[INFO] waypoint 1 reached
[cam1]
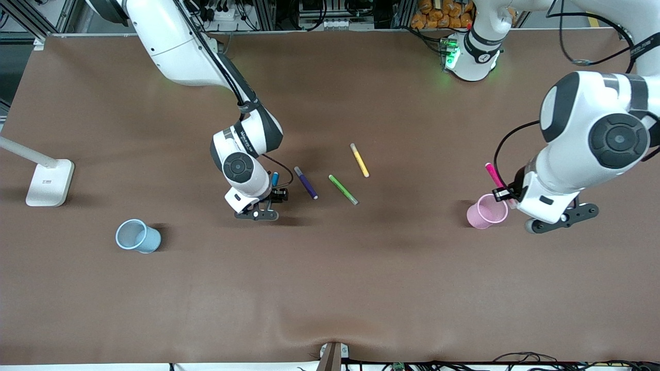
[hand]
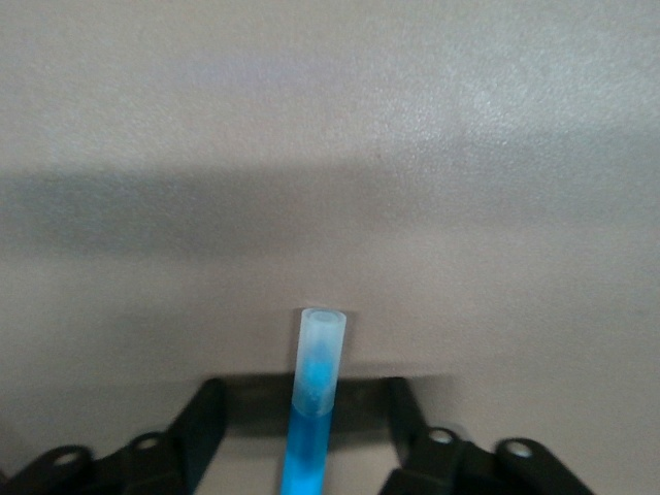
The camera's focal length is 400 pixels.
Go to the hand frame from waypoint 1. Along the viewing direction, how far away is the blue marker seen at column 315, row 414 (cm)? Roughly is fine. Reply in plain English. Roughly 14 centimetres.
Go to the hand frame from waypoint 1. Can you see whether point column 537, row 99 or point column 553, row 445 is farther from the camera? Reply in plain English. Looks like point column 553, row 445.
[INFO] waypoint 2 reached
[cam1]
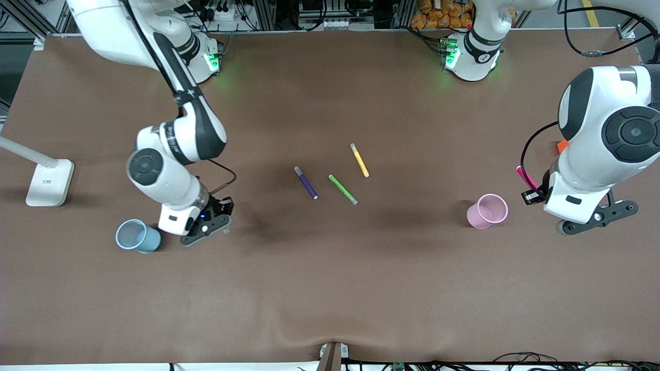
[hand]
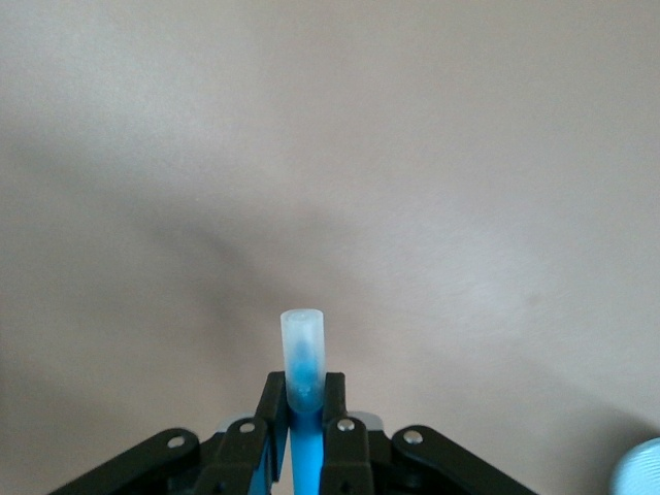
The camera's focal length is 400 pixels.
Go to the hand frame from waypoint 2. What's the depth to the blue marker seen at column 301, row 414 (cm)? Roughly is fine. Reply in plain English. The blue marker seen at column 301, row 414 sits about 14 centimetres away.
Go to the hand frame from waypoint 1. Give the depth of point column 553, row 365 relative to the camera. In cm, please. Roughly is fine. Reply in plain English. Point column 553, row 365 sits about 14 centimetres away.
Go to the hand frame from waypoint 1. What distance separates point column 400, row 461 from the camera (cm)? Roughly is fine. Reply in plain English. The depth is 12 centimetres.
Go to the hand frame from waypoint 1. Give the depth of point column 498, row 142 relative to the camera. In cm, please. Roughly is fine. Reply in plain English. 12 centimetres or so.
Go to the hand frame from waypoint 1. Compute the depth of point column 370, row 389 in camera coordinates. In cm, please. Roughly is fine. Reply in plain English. Roughly 14 centimetres.
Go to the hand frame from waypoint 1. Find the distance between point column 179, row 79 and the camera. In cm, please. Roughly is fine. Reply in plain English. The depth is 12 centimetres.
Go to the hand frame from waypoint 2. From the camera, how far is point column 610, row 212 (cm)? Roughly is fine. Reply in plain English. Its depth is about 28 centimetres.
